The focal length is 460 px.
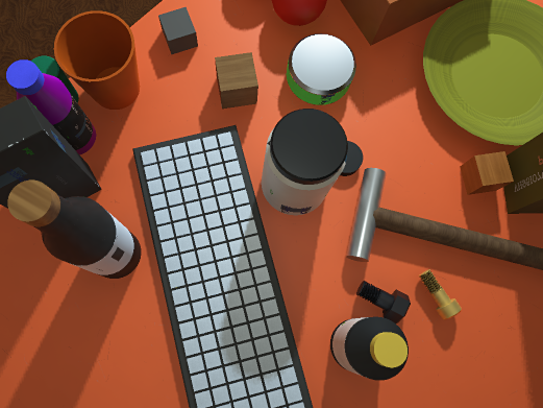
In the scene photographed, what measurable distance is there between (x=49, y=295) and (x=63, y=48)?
0.280 m

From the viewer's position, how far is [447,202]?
22.97 inches

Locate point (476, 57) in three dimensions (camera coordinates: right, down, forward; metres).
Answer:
(0.272, -0.193, 0.636)

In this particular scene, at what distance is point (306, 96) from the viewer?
588 millimetres

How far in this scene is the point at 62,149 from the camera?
1.420ft

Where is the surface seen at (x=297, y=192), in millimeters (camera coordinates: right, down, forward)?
(26, -11, 471)

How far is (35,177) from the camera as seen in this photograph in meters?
0.450

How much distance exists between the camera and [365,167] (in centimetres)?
58.9

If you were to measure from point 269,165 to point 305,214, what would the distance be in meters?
0.124

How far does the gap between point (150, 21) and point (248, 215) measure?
300 millimetres

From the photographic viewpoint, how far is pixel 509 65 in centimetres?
63.6

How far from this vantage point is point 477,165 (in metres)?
0.558

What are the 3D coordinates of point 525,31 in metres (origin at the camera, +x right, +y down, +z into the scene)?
(0.340, -0.230, 0.645)

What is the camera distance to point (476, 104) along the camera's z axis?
2.025 feet

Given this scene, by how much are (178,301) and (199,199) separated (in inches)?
4.75

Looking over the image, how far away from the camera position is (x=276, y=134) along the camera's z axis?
0.452 metres
